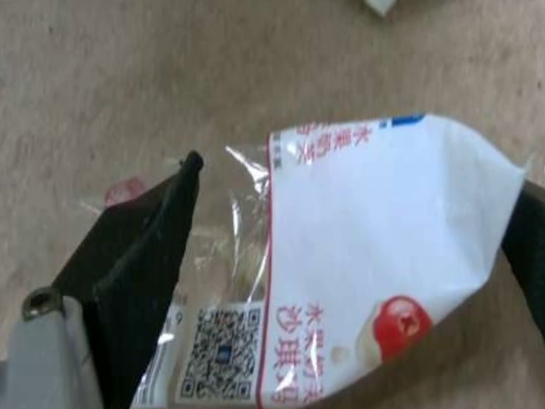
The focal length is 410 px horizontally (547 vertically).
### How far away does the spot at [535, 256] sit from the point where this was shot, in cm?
Roughly 9.8 centimeters from the viewpoint.

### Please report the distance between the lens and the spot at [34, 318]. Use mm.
The depth is 80 millimeters.

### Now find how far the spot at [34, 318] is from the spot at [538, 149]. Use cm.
The distance is about 14.5 centimeters.

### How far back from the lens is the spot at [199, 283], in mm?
Estimated at 143 millimeters.

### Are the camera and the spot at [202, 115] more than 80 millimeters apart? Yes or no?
Yes

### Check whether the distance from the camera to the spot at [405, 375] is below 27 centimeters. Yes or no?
Yes

